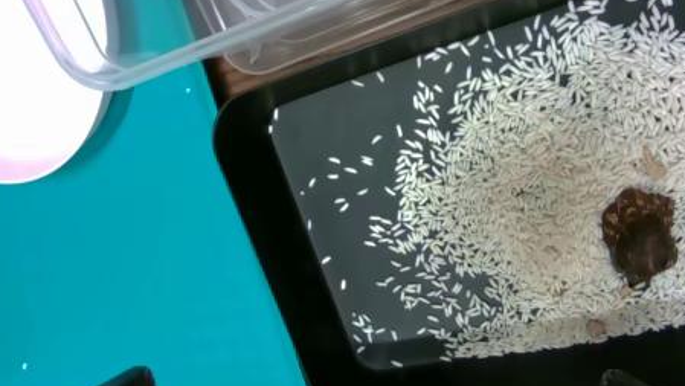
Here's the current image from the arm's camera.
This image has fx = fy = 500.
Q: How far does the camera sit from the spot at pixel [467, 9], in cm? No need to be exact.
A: Roughly 22 centimetres
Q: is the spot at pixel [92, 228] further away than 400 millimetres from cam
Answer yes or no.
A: No
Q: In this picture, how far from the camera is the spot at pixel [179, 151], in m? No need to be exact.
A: Roughly 0.30 metres
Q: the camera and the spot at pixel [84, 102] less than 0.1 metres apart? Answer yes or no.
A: No
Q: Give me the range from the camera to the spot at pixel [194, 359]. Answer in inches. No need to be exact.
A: Roughly 13 inches
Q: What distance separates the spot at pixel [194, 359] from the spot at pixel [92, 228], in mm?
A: Roughly 109 millimetres
